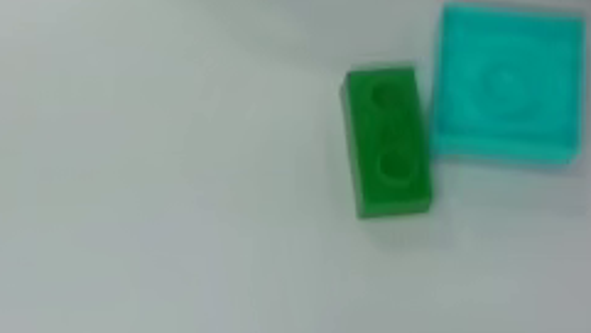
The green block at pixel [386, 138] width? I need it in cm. 1.7 centimetres
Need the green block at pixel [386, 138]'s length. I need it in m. 0.034 metres
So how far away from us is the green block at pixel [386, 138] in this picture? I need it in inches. 13.2 inches
